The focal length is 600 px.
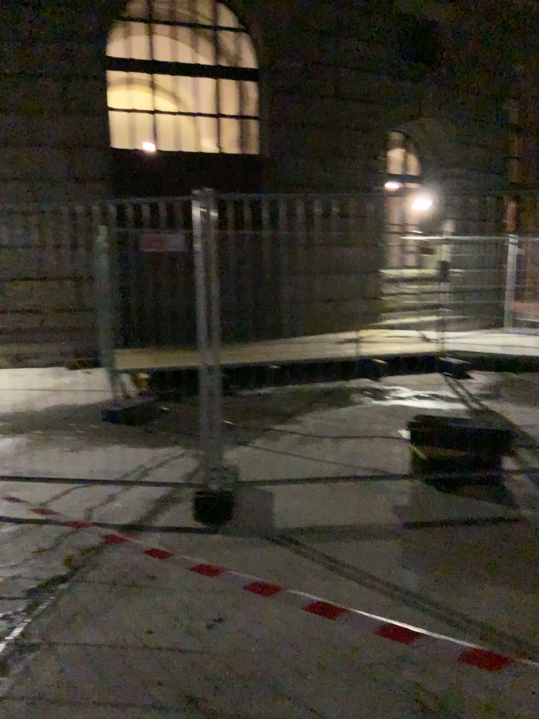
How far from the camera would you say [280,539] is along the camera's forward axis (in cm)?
327

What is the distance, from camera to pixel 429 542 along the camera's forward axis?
10.4 ft

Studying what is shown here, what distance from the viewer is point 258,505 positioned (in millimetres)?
3758

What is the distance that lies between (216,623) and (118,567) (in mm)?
740

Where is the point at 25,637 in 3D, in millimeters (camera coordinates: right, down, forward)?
(-982, 1154, 2414)

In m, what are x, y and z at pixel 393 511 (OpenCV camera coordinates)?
(0.75, 0.95, 3.58)

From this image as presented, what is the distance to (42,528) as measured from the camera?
347 centimetres

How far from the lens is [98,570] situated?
9.71 ft

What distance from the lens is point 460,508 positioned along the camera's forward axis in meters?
3.57

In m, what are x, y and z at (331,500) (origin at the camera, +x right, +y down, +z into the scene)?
(0.40, 0.94, 3.77)

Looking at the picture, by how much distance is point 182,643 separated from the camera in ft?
7.72

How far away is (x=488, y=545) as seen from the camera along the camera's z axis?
312 centimetres

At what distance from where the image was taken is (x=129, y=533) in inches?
132

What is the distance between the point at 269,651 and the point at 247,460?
7.49 ft
